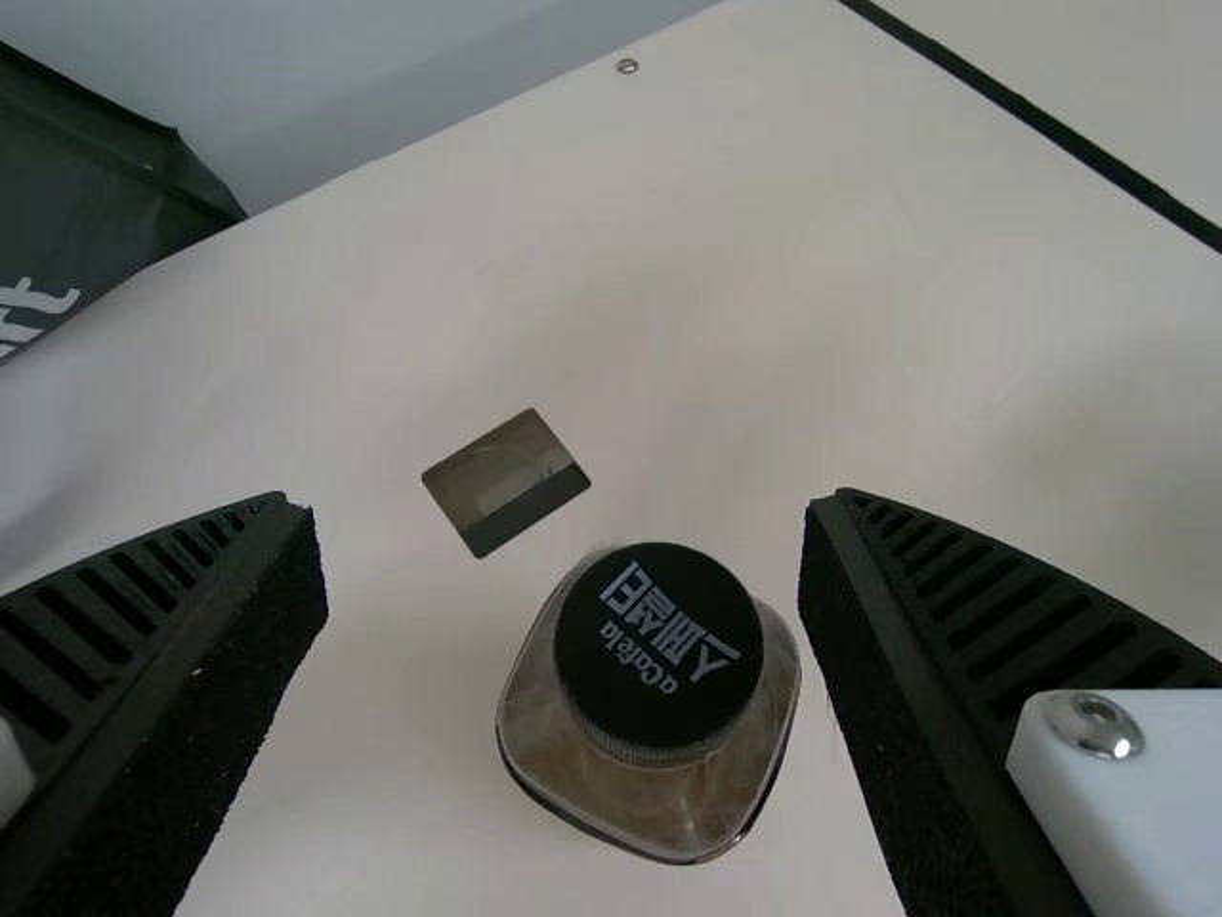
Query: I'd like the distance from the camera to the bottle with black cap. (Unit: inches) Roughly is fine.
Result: 5
